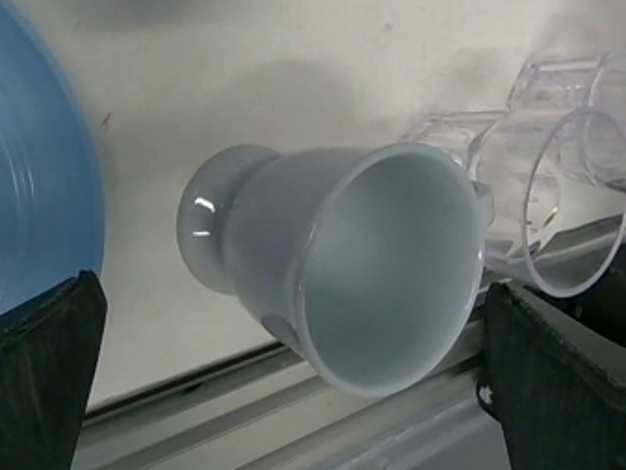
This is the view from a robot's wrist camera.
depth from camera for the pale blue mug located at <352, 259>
That's 29.5 centimetres.
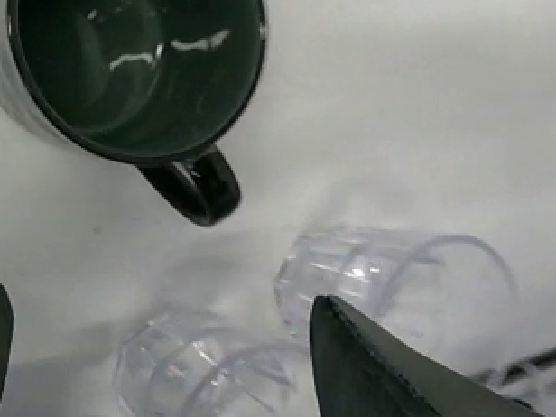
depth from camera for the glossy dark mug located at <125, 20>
That's 30.5 centimetres.
